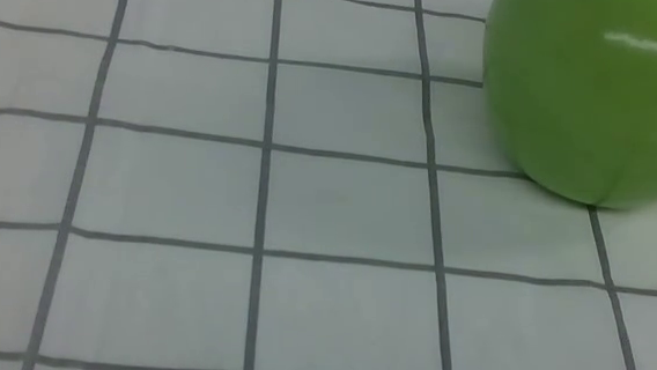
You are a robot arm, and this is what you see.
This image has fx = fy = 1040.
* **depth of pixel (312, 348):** 25.2 cm
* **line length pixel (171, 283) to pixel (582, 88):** 11.5 cm
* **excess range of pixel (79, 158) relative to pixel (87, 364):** 4.6 cm
